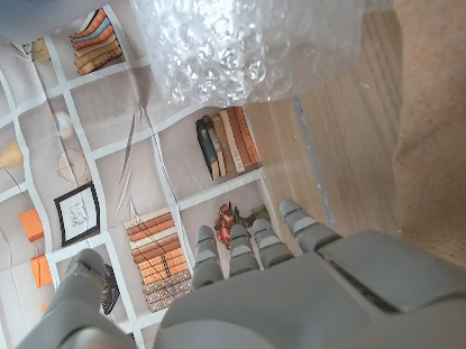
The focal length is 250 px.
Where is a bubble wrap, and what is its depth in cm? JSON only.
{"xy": [240, 51], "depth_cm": 10.3}
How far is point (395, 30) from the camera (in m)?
0.118
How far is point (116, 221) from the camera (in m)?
0.548
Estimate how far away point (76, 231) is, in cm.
55.9
